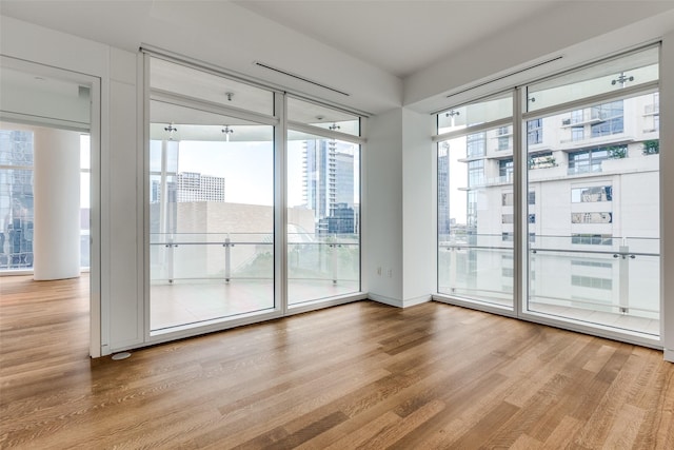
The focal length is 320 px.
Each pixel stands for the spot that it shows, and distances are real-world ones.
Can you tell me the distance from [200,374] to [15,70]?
2767mm

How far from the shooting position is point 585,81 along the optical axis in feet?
11.3

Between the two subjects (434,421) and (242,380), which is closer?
(434,421)

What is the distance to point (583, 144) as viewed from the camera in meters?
3.57

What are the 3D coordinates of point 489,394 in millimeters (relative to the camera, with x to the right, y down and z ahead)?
(1042, 1161, 2193)

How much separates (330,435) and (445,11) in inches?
144

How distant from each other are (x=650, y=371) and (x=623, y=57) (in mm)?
2875

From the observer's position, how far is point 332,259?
4.90m

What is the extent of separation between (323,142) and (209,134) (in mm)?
1643

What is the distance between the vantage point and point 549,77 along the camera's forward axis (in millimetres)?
3596

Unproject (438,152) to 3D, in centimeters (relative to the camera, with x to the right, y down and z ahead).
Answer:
(158, -113, 498)

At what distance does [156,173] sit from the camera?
325 centimetres

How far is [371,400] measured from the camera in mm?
2105

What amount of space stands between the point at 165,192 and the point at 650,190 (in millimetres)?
4847

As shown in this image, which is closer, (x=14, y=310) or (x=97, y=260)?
(x=97, y=260)

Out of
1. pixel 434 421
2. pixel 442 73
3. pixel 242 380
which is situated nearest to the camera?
pixel 434 421

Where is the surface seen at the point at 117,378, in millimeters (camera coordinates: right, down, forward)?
(-1637, 1146, 2389)

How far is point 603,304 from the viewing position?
11.6 feet

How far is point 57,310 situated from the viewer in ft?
14.0

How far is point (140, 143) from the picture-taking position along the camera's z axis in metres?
2.97

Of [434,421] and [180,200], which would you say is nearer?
[434,421]

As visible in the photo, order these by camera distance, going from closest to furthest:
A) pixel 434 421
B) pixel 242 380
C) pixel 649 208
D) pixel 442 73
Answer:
pixel 434 421 < pixel 242 380 < pixel 649 208 < pixel 442 73

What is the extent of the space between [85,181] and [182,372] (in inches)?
273
